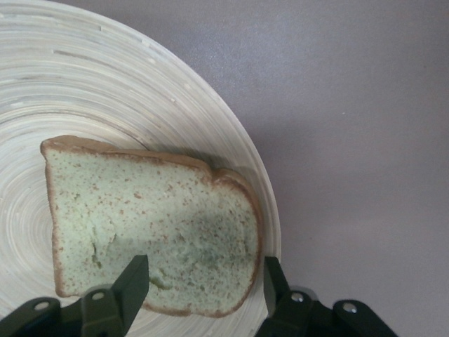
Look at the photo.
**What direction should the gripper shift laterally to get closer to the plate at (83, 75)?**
Left

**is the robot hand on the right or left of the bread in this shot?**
Right

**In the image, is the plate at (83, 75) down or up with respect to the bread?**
Up

